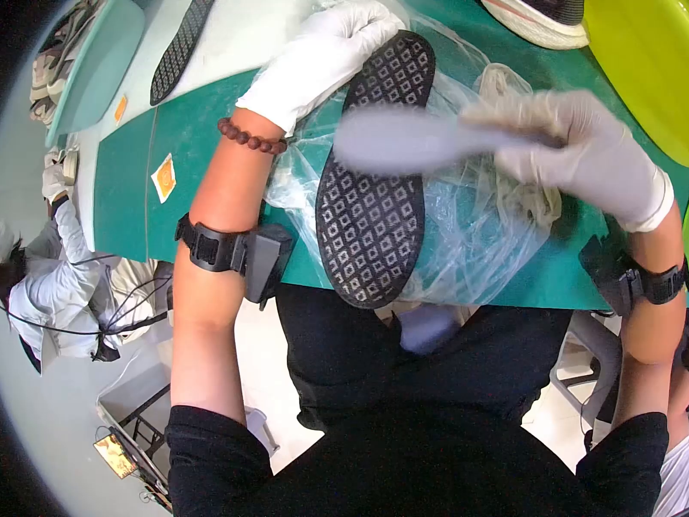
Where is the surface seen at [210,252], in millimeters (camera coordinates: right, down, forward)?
(-111, -5, 198)

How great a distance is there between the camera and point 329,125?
20.7 cm

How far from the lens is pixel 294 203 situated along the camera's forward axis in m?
0.230

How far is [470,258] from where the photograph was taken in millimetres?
200

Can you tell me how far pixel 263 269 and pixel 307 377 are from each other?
30.7 cm

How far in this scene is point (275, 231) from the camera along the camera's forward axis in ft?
0.701

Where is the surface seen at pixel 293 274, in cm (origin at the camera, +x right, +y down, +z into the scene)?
(-4.8, 1.5, 24.6)

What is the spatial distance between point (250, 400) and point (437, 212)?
64.60 inches

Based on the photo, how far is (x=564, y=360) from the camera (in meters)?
0.837

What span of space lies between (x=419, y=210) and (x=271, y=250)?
12.0 centimetres

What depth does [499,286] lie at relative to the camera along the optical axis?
198mm

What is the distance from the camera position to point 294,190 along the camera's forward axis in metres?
0.229

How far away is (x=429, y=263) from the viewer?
21.1 centimetres

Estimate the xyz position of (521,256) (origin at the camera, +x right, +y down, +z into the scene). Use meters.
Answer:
(0.149, -0.001, 0.187)

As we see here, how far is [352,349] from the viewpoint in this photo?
437mm
